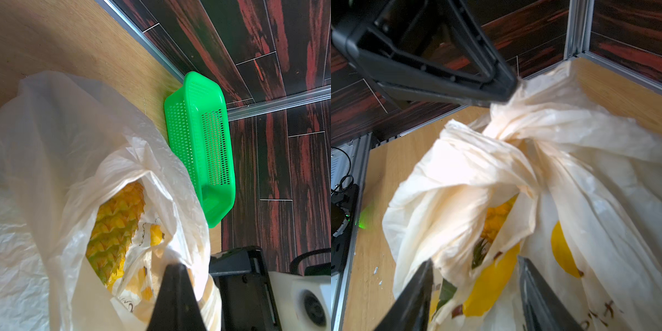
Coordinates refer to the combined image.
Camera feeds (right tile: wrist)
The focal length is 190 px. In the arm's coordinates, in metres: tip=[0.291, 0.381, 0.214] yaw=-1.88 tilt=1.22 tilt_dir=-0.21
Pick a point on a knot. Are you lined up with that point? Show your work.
Knot: at (506, 134)
Spot straight below the gripper: (510, 317)
Error right in the image ≈ 0.027 m, after correcting for the viewing angle (in raw pixels, the point is left of the landing spot)
Error up in the image ≈ 0.043 m
Image right, in the arm's axes = (cos(yaw), sin(yaw)) = (cos(-1.88), sin(-1.88)) = (-0.304, -0.953)
Image up, in the arm's axes = (-sin(yaw), cos(yaw)) = (0.953, -0.304)
Move = error right · image right + error up · image up = 0.027 · (-0.304, -0.953) + 0.043 · (0.953, -0.304) = (0.033, -0.039) m
Target = tip + move = (0.291, 0.381) + (0.033, -0.039) = (0.324, 0.342) m
Distance to move = √(0.033² + (-0.039)²) = 0.051 m
Lined up (within 0.02 m)? 0.051 ≥ 0.02, so no
